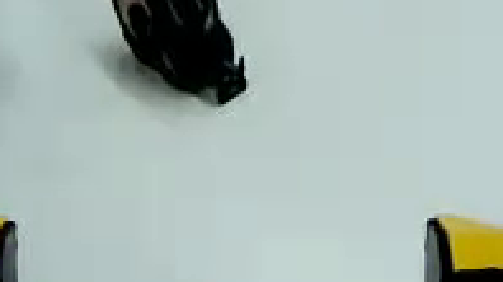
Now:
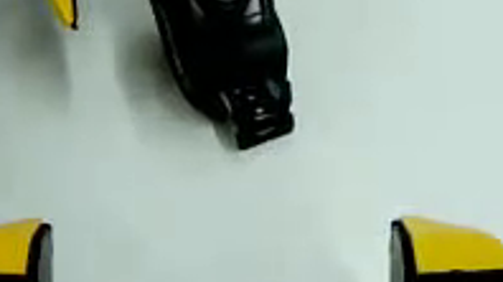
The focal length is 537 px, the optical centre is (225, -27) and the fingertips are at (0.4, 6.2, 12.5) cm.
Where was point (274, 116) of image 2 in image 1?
[236, 79]
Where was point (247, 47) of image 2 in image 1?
[211, 41]
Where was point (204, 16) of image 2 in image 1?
[183, 26]
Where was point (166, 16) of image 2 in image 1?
[152, 33]
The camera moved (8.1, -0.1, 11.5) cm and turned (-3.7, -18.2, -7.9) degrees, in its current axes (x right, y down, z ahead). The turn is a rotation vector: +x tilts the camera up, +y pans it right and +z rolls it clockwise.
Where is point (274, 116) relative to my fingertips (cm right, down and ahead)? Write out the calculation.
In image 1: (236, 79)
Lens distortion: small
Corrected for the turn = (236, 79) rotated by (3.7, 18.2, 7.9) degrees = (399, 61)
Parallax in x = 399 - 274 = 125 px
Pixels from centre = 399 - 225 = 174 px
Depth = (focal length × move right - pixels from centre × move ahead) / parallax = (537 × 8.1 - 174 × 11.5) / 125 = (4349.7 - 2001) / 125 = 2348.7 / 125 = 18.8 cm
Right of the camera ≈ 1.8 cm
Down from the camera ≈ 5.2 cm
From the fingertips = (right, down, depth) - fingertips = (1.8, 5.2, 18.8) - (0.4, 6.2, 12.5) = (1.4, -1.0, 6.3) cm
Between the fingers? no
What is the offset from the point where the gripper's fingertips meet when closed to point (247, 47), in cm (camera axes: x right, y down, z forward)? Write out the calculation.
In image 1: (211, 41)
Lens distortion: small
Corrected for the turn = (211, 41) rotated by (3.7, 18.2, 7.9) degrees = (378, 17)
Parallax in x = 378 - 247 = 131 px
Pixels from centre = 378 - 225 = 153 px
Depth = (focal length × move right - pixels from centre × move ahead) / parallax = (537 × 8.1 - 153 × 11.5) / 131 = (4349.7 - 1759.5) / 131 = 2590.2 / 131 = 19.8 cm
Right of the camera = (x - centre x) × depth / focal length = (247 - 225) × 19.8 / 537 = 0.8 cm
Down from the camera = (y - centre y) × depth / focal length = (47 - (-27)) × 19.8 / 537 = 2.7 cm
From the fingertips = (right, down, depth) - fingertips = (0.8, 2.7, 19.8) - (0.4, 6.2, 12.5) = (0.4, -3.5, 7.3) cm
Between the fingers? no
